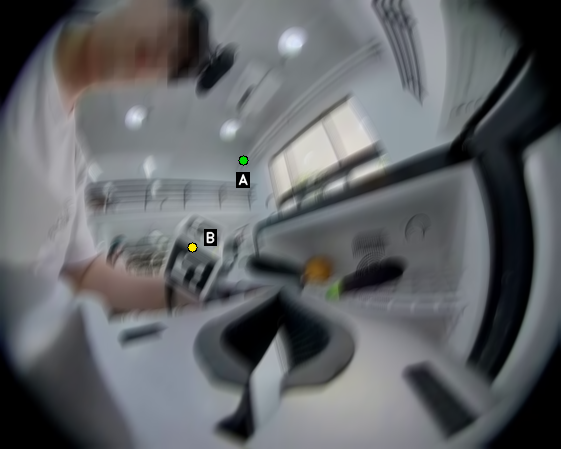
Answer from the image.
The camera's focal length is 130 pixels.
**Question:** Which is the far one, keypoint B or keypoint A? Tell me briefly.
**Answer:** Keypoint A lies farther out.

